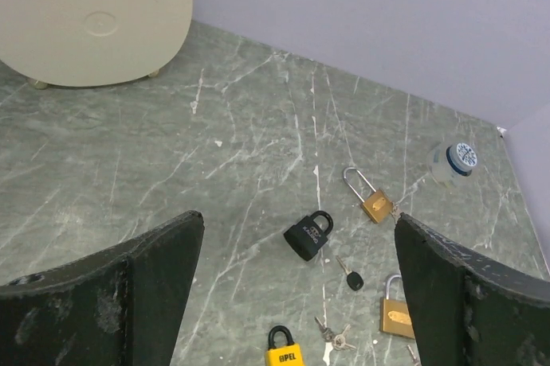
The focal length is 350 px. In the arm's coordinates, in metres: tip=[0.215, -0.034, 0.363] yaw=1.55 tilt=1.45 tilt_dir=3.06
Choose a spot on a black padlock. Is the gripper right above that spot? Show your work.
Black padlock: pixel (306, 239)
Spot straight below the gripper: (180, 326)
Offset right in the picture ≈ 0.153 m
Offset up in the picture ≈ 0.132 m
Picture right, in the arm's axes = (cos(yaw), sin(yaw)) = (cos(1.55), sin(1.55)) = (0.021, 1.000)
Picture up, in the arm's axes = (-sin(yaw), cos(yaw)) = (-1.000, 0.021)
Move = offset right × picture right + offset up × picture up = 0.153 × (0.021, 1.000) + 0.132 × (-1.000, 0.021) = (-0.129, 0.156) m
New position = tip + move = (0.215, -0.034) + (-0.129, 0.156) = (0.086, 0.122) m
Length of the move = √((-0.129)² + 0.156²) = 0.202 m
Lined up (within 0.02 m)? 0.202 ≥ 0.02, so no
